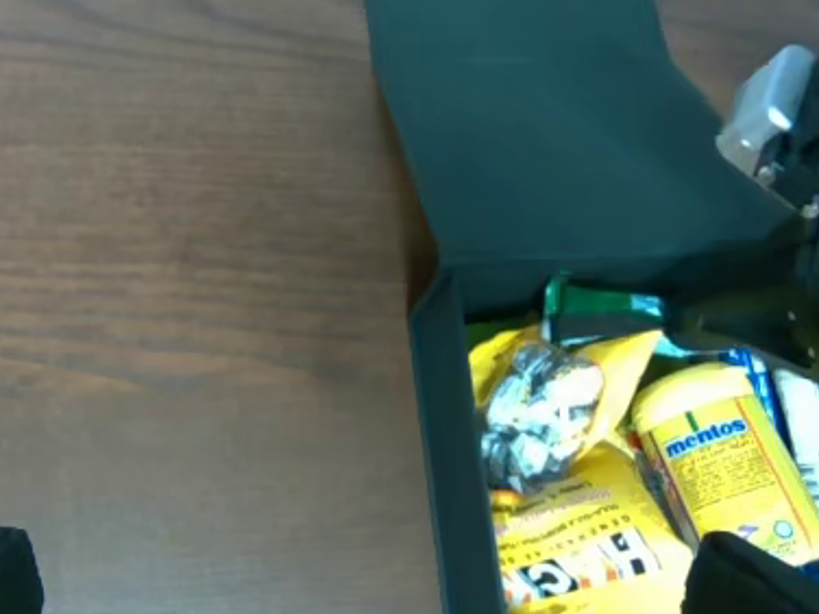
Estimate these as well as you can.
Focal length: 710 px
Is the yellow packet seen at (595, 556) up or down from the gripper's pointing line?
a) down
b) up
a)
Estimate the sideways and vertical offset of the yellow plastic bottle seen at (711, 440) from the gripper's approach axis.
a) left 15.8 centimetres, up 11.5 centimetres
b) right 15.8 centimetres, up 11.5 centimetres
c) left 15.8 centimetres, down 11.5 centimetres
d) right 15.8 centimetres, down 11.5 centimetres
d)
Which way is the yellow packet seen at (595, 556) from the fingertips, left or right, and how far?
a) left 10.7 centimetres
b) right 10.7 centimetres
b)
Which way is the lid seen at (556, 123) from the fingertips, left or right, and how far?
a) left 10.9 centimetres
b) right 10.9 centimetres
b)
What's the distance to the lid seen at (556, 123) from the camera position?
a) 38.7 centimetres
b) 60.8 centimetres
a)
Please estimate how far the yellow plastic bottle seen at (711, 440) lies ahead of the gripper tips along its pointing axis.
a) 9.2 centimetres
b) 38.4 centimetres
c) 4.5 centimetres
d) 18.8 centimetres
d)
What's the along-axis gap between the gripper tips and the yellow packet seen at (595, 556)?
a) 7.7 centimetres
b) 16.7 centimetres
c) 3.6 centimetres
b)
